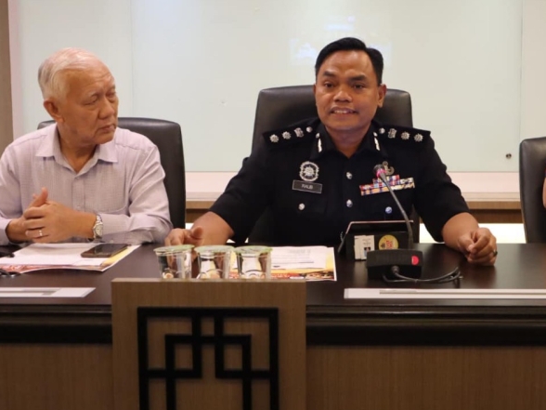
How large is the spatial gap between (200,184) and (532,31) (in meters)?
1.91

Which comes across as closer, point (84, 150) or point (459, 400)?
point (459, 400)

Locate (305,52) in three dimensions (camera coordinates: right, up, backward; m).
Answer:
(0.17, 0.81, -3.78)

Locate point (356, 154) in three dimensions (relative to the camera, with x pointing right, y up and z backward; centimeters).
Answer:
(23, 14, -201)

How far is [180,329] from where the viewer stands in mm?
1101

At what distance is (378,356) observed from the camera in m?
1.12

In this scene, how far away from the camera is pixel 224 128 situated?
387 cm

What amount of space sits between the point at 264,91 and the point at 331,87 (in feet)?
1.19

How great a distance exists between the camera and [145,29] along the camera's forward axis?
12.6 feet

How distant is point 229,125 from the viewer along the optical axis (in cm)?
387

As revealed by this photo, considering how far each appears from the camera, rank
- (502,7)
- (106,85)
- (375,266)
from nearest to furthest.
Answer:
1. (375,266)
2. (106,85)
3. (502,7)

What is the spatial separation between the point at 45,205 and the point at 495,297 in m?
1.10

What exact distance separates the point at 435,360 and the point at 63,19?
332 centimetres

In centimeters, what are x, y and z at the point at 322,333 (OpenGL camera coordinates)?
(8, -20, -113)

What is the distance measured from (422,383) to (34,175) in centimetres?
131

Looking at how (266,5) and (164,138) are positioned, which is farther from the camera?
(266,5)

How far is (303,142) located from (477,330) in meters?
1.03

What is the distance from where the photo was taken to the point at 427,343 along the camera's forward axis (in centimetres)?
112

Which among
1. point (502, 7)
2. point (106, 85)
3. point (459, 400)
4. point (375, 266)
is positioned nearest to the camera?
point (459, 400)

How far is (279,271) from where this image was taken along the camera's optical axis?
4.70 feet

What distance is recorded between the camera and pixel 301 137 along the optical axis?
6.68 feet

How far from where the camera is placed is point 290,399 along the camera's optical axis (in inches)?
43.5

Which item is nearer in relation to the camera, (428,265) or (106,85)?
(428,265)
